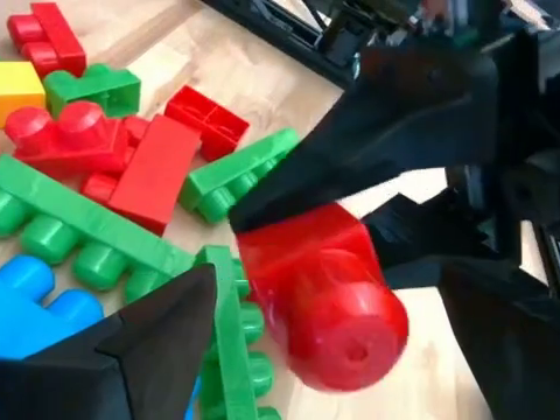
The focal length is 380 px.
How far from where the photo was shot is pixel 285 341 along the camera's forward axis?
0.310ft

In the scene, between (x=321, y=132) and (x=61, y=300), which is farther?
(x=61, y=300)

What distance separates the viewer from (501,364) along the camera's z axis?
0.248ft

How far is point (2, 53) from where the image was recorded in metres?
0.30

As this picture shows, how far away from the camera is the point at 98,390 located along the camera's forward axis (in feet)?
0.17

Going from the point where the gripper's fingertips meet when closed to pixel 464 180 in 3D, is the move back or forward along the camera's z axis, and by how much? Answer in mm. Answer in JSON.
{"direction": "forward", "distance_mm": 27}

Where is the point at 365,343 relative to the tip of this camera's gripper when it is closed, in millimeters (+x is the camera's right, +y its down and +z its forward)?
(7, 12, -21)

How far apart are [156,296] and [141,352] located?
0.02m

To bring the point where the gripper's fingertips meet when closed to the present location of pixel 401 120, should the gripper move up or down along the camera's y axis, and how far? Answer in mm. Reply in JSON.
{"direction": "up", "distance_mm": 45}

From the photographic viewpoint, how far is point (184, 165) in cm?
27.7

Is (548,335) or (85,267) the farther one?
(85,267)

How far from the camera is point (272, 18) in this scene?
494mm

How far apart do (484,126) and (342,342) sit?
0.241ft

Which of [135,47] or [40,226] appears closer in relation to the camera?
[40,226]

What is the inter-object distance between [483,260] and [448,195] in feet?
0.10

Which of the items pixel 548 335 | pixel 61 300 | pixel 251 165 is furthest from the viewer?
pixel 251 165

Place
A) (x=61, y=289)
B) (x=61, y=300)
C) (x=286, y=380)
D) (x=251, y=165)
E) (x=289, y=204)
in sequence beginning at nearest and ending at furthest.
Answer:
(x=289, y=204) → (x=61, y=300) → (x=61, y=289) → (x=286, y=380) → (x=251, y=165)

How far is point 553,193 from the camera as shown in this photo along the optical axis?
118mm

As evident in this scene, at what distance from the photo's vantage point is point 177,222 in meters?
0.29

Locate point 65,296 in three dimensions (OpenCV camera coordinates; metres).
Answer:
(-0.114, 0.046, 0.202)

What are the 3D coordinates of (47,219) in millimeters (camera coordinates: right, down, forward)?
(-132, 6, 217)

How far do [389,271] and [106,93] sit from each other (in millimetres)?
249

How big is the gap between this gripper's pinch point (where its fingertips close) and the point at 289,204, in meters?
0.03

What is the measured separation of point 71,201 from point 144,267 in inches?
2.27

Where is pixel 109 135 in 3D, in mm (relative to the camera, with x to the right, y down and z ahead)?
(-109, -47, 245)

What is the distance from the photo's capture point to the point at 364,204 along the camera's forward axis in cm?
39.8

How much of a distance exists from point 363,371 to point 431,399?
256mm
